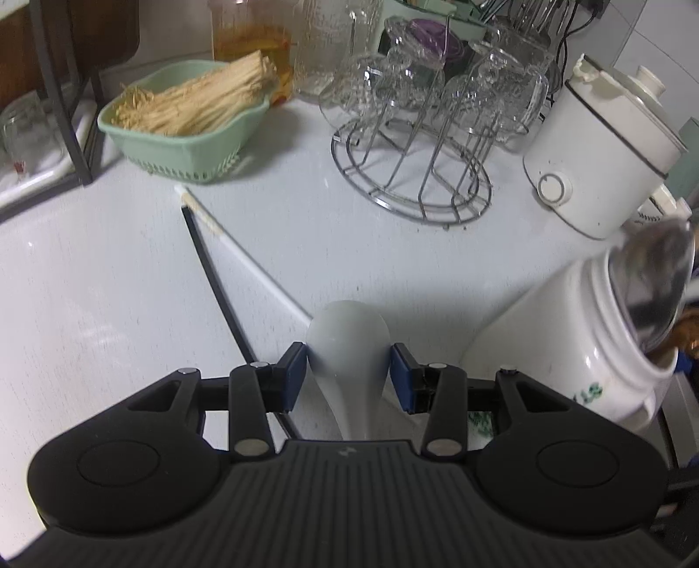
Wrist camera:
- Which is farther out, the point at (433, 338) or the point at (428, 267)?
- The farther one is the point at (428, 267).
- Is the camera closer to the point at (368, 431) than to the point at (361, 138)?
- Yes.
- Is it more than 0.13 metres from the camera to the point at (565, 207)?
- Yes.
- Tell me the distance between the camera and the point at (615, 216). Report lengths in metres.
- The depth is 0.285 metres.
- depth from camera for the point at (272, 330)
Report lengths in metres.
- Around 0.197 metres.
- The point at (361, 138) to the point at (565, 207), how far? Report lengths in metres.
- Around 0.245 metres.
